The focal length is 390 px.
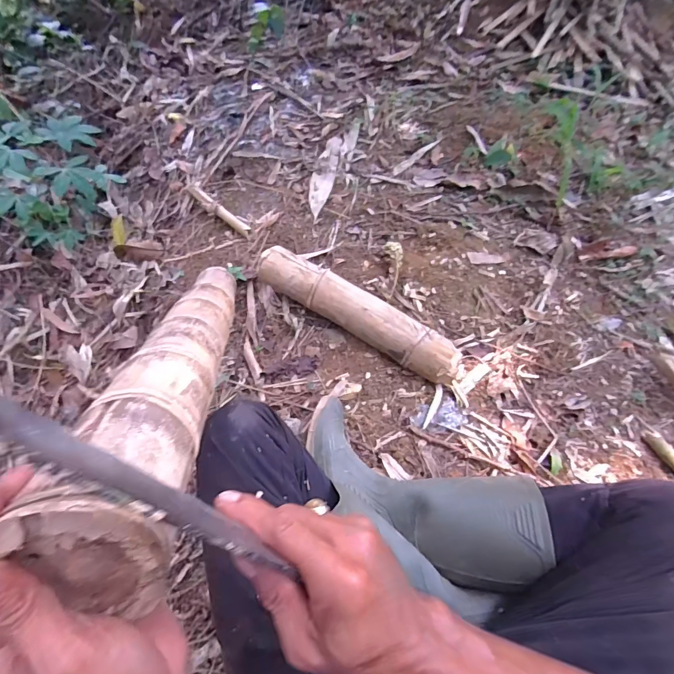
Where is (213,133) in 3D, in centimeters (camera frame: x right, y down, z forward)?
(-38.4, -63.1, 122.1)

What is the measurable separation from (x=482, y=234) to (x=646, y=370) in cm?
43.8

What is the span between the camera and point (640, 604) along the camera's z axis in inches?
15.83

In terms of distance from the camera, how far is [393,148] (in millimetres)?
1135

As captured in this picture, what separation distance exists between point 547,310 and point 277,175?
30.82 inches

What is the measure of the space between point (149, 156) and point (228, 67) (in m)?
0.534

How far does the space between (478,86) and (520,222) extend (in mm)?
641

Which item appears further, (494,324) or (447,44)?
(447,44)

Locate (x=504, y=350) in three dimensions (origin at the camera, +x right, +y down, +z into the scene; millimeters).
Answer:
(341, 27, 800)

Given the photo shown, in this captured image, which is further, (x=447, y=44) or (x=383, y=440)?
(x=447, y=44)

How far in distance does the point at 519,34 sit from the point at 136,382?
1799 millimetres

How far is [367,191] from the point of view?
1.049 meters

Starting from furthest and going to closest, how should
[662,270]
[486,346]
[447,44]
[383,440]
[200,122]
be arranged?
[447,44] → [200,122] → [662,270] → [486,346] → [383,440]

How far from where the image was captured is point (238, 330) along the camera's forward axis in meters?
0.845

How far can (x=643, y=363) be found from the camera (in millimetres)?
779

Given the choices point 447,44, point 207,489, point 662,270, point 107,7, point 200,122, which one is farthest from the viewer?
point 107,7

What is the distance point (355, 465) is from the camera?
1.974 ft

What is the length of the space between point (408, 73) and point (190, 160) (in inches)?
32.55

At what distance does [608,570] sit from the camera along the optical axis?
16.63 inches

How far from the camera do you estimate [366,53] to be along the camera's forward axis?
147.8cm

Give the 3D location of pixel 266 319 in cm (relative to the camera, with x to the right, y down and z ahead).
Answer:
(-15.2, -3.7, 84.5)

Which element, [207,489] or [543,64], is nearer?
[207,489]

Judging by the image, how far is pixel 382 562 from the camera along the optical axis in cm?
21.0
